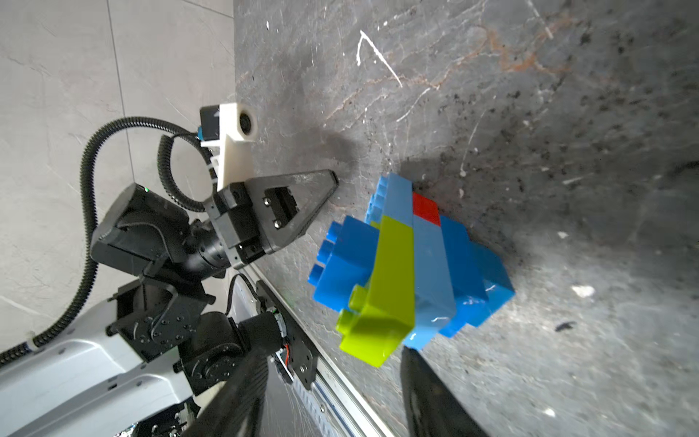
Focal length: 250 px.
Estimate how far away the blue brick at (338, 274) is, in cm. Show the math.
Actual size ~ 4.2 cm
Opposite edges: (325, 304), (363, 223)
Apparent size = sqrt((363 - 325)**2 + (304 - 223)**2) = 89 px
Depth = focal length * actual size / apparent size = 250 * 4.2 / 89 = 11.8 cm
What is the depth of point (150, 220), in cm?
21.9
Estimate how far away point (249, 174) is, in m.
0.254
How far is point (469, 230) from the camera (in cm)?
16.3
